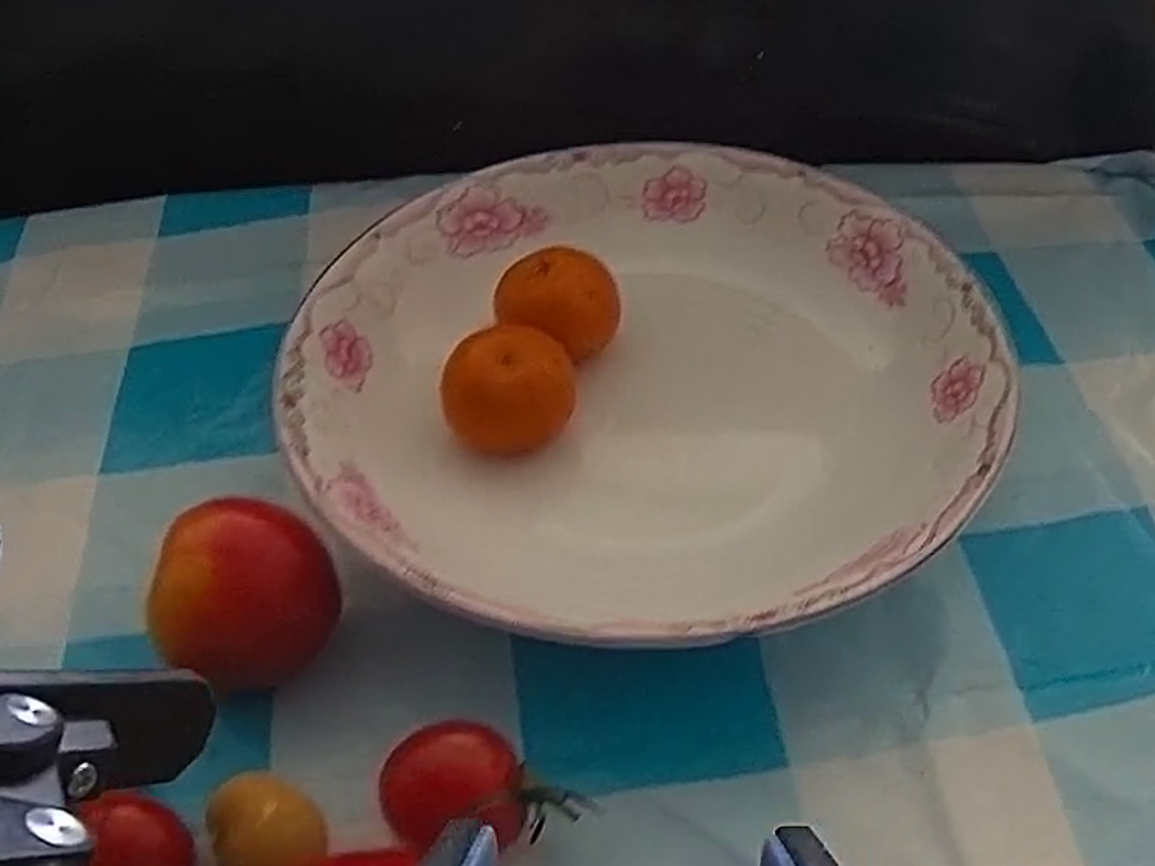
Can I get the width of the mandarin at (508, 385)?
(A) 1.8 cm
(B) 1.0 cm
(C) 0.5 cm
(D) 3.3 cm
D

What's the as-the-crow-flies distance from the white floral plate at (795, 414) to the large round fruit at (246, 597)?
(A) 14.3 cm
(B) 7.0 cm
A

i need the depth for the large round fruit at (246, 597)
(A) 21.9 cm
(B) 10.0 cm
A

